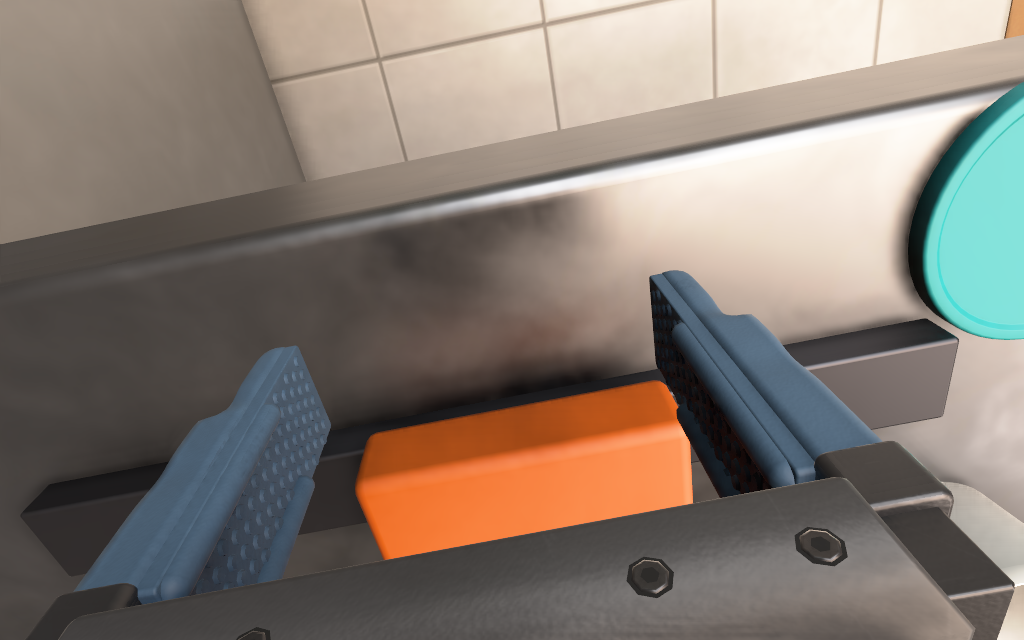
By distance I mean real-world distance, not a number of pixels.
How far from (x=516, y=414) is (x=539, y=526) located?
4.2cm

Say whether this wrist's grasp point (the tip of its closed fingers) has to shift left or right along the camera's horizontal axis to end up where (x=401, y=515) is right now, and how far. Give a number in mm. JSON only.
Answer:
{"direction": "left", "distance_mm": 31}

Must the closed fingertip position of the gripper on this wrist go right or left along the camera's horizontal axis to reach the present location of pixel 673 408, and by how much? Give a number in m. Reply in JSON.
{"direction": "right", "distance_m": 0.066}

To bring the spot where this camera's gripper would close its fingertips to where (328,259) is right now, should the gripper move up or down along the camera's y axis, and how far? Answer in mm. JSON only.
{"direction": "up", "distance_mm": 32}

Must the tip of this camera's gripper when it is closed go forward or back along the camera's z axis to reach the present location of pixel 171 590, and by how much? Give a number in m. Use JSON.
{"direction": "back", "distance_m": 0.070}

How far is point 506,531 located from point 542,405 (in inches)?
1.89

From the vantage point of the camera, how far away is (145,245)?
0.22 m

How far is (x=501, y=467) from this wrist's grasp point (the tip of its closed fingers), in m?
0.06

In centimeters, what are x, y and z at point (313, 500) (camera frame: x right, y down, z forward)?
(-8.4, 7.7, 23.4)

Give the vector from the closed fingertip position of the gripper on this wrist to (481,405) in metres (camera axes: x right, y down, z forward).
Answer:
(-0.005, 0.027, 0.083)

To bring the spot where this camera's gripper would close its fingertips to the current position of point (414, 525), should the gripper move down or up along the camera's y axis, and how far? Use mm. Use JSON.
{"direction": "down", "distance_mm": 65}

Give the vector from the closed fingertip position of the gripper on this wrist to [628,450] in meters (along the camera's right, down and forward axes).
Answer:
(0.048, 0.035, 0.036)

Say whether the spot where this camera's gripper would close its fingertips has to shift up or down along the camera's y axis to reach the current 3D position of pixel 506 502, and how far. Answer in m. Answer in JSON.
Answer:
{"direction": "down", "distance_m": 0.056}

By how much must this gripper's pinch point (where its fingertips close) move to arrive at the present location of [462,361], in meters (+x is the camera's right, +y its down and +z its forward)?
(-0.012, 0.008, 0.075)

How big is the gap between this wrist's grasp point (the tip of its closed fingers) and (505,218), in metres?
0.07

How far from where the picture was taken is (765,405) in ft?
0.30

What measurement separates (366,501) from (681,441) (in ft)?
0.36

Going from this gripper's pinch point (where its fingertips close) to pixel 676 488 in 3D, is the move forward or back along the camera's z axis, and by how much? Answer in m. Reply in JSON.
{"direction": "forward", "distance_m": 0.045}

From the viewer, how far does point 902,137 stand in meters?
0.20

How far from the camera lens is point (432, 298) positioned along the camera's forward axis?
21.5 centimetres
